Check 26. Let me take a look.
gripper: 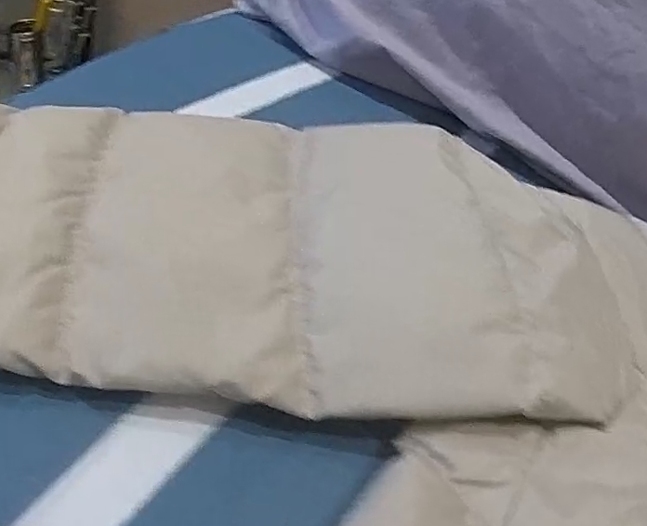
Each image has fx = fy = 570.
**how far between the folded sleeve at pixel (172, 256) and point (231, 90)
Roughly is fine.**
About 19 cm.

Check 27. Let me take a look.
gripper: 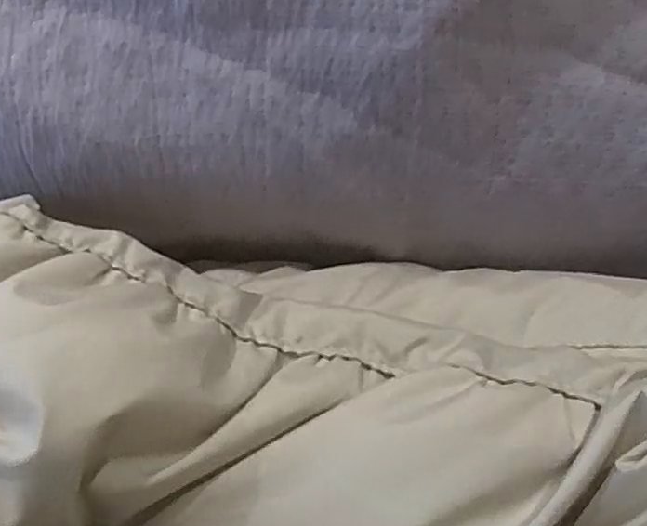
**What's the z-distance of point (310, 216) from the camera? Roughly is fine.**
About 13 cm.

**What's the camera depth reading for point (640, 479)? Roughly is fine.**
About 9 cm.

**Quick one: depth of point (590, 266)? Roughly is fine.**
About 15 cm.

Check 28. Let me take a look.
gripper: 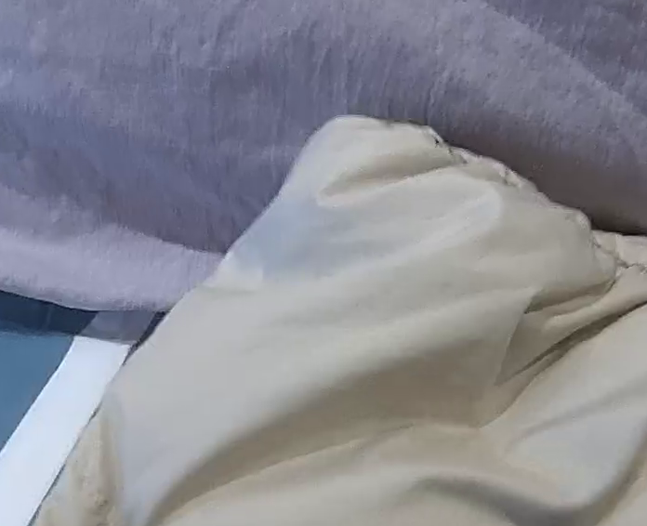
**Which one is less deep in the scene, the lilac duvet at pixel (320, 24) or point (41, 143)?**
The lilac duvet at pixel (320, 24).

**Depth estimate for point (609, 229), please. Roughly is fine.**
About 18 cm.

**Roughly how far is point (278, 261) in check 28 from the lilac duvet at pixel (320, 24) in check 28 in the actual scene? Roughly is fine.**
About 8 cm.

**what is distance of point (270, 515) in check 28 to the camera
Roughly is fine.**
About 10 cm.

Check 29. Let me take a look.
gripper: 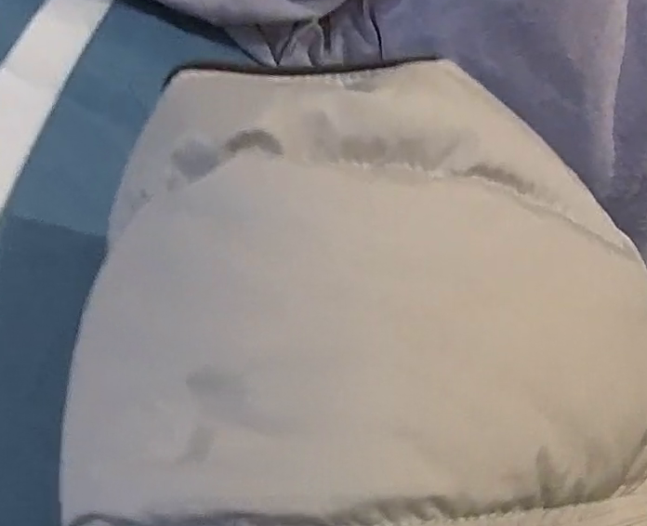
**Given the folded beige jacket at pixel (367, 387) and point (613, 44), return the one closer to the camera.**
The folded beige jacket at pixel (367, 387).

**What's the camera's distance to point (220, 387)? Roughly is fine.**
About 10 cm.

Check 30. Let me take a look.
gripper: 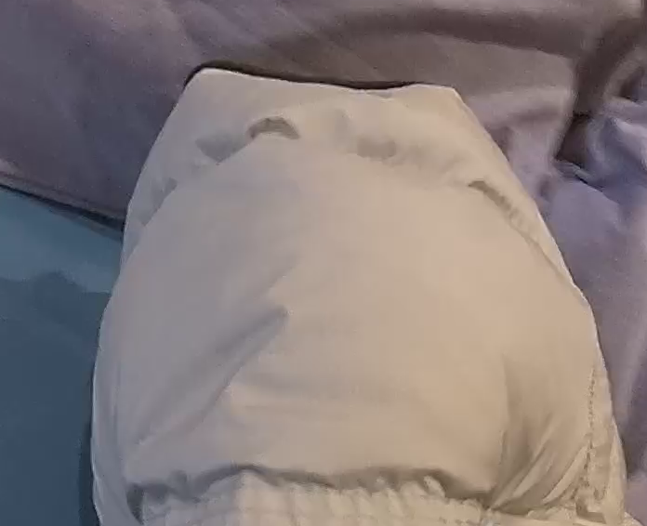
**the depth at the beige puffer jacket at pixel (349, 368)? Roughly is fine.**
About 10 cm.

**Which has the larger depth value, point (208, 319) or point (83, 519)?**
Point (83, 519).

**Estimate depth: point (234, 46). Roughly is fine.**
About 20 cm.

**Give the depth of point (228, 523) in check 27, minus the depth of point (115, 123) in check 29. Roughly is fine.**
-13 cm.

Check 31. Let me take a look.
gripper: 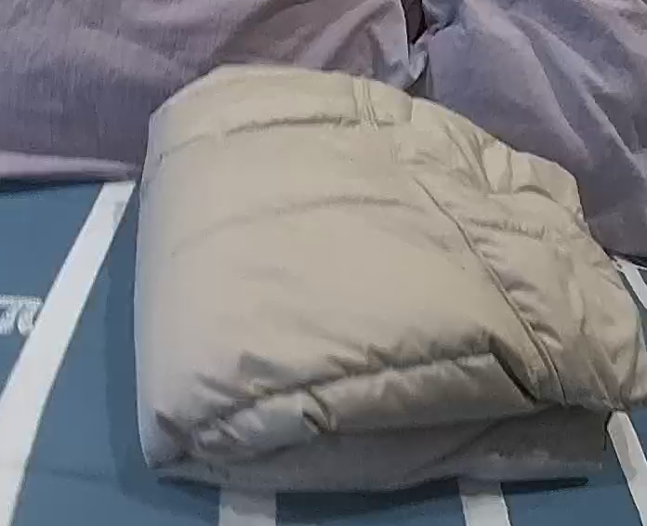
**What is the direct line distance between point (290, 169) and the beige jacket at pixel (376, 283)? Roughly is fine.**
About 9 cm.

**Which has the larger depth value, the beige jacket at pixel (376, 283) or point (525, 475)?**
Point (525, 475).

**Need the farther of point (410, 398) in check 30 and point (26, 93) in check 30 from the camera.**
Point (26, 93) in check 30.

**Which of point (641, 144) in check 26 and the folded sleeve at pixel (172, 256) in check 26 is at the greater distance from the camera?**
Point (641, 144) in check 26.

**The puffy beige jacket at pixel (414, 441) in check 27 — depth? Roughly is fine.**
About 9 cm.

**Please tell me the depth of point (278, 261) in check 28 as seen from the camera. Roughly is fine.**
About 14 cm.

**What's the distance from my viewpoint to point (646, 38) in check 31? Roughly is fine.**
About 49 cm.

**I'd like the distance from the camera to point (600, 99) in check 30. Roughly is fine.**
About 32 cm.

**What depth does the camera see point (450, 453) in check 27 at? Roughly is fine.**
About 9 cm.

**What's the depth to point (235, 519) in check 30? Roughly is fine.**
About 9 cm.

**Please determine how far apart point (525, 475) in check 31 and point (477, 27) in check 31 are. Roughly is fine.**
About 40 cm.

